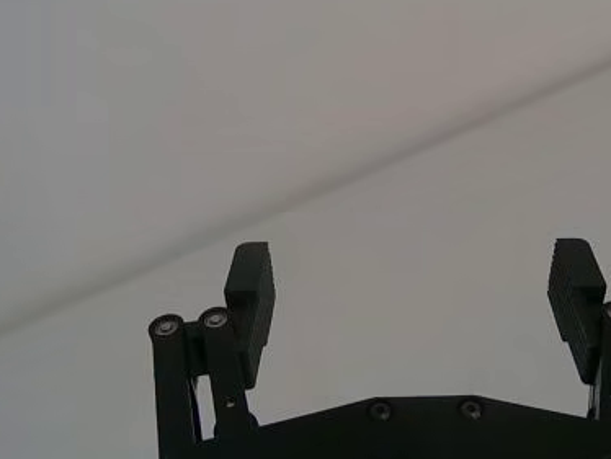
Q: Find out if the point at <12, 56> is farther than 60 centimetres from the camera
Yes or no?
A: No.
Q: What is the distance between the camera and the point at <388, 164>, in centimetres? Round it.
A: Around 38 centimetres.
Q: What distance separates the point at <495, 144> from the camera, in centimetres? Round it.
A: Around 38 centimetres.
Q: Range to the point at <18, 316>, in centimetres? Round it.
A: Around 37 centimetres.
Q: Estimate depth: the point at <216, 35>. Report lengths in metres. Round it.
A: Around 0.32 metres.
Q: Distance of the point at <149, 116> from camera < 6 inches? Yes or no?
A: No.
